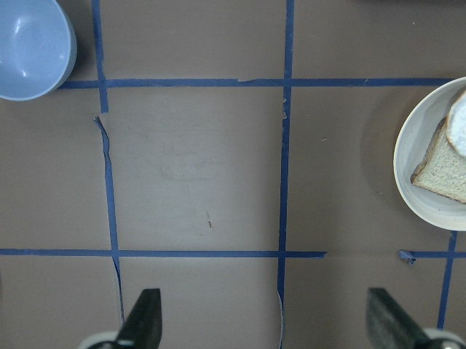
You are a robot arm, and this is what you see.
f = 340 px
Query: up or down, tool frame, gripper line to the bread at (440, 174), how far
A rough figure will do.
Result: 1 in up
Query: Tell me how far into the scene the plate at (444, 212) sits, measured from the camera. A rough figure will do.
Result: 18 in
Query: can u tell if the plate at (444, 212) is left or right of gripper
Result: right
Query: What's the approach distance from the fingertips to the bread at (440, 174)? A rough figure will do.
Result: 11 in
Query: Is the bread at (440, 174) located at the right of the gripper, in this picture? Answer yes or no.
Result: yes
